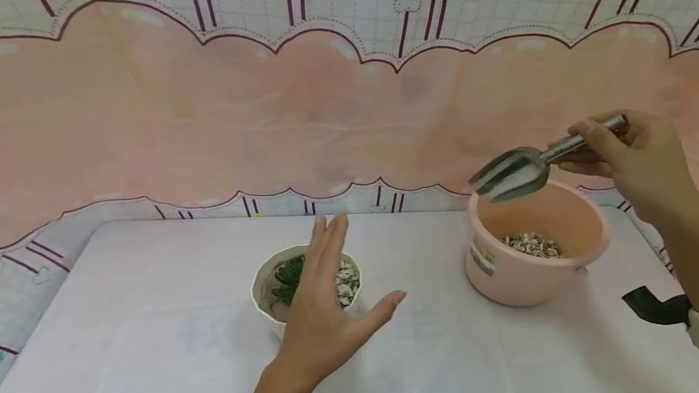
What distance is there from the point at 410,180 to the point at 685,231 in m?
0.44

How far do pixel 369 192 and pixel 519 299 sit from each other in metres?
0.32

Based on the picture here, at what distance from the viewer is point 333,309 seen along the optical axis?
13.30 inches

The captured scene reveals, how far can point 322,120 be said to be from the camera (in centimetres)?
58.9

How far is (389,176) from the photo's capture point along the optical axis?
2.237 ft

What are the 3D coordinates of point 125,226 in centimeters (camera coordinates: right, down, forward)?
(-38.5, 6.1, 72.7)

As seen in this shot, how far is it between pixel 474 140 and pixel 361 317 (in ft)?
1.35

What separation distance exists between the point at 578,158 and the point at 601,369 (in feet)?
1.09

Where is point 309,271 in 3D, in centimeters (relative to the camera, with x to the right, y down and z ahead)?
(-3.8, 8.0, 37.8)

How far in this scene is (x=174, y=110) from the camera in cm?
57.9

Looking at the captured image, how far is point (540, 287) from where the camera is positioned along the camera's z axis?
1.741 feet

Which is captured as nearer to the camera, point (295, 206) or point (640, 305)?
point (640, 305)

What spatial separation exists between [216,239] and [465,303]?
0.42 meters

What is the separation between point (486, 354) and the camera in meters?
0.51

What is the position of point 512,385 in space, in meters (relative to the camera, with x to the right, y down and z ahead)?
(0.215, 0.275, 0.471)

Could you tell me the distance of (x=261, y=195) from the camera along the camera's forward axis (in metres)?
0.72

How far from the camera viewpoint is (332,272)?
36.4cm

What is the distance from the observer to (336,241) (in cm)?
38.1

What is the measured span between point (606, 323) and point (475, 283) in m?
0.21
